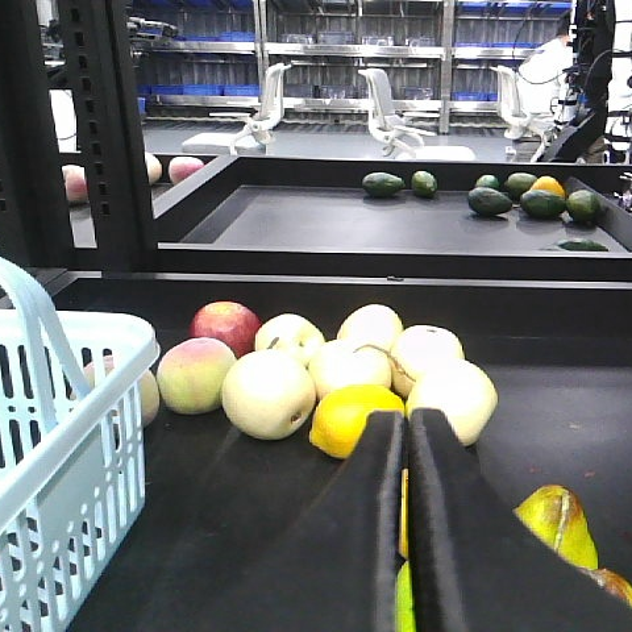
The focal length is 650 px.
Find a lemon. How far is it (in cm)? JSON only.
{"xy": [340, 420], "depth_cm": 56.1}
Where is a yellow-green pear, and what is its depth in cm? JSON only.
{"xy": [551, 512], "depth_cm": 41.0}
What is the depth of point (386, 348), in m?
0.69
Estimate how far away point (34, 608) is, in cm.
36.1
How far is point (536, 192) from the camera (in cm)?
135.4
